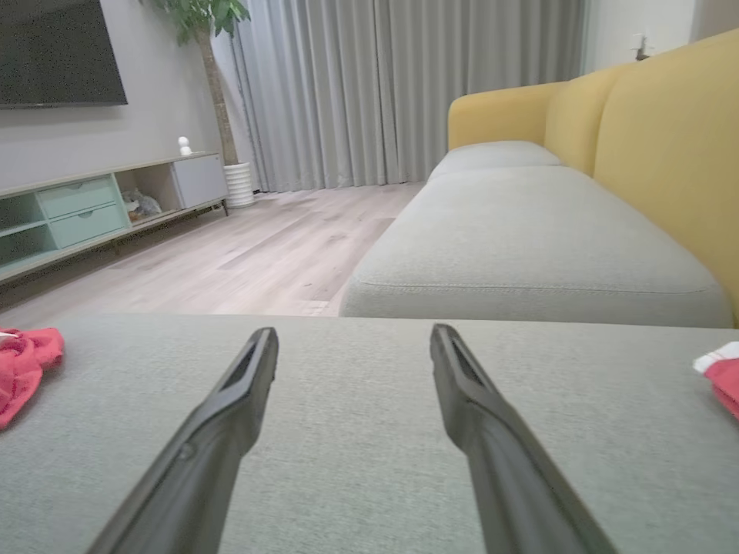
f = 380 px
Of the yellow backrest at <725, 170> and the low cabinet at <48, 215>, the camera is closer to the yellow backrest.
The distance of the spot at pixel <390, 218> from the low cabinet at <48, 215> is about 1.8 metres.
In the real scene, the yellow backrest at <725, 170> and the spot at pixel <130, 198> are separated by 2.8 metres, point to point.
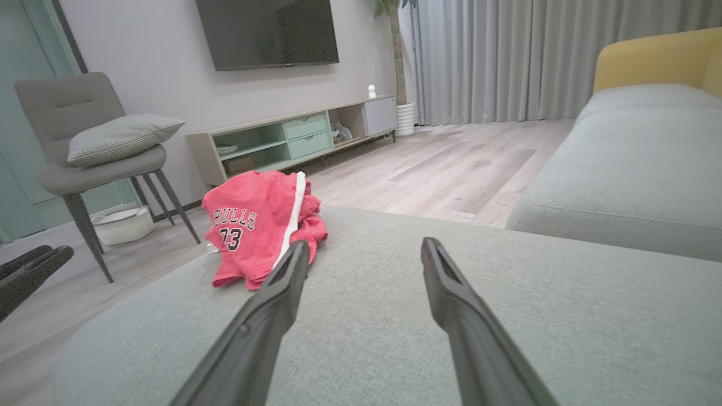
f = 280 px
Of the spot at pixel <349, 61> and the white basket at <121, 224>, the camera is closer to the white basket at <121, 224>.
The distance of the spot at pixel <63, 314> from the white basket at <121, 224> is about 0.7 metres.
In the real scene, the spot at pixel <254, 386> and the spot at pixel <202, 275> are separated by 0.4 metres, point to point.
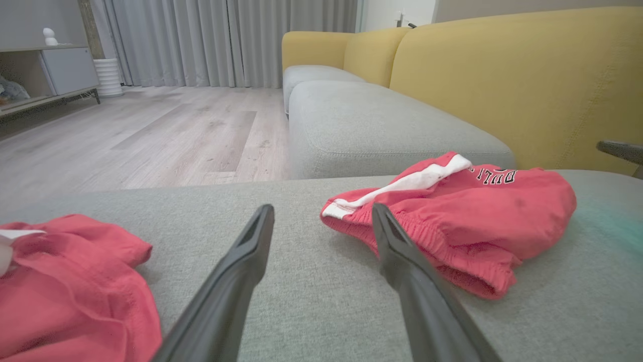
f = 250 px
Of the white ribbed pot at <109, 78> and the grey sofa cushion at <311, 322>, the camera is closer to the grey sofa cushion.
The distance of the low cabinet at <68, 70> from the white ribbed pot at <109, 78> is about 0.6 metres.
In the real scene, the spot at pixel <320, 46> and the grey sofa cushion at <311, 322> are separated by 2.8 metres, point to point.
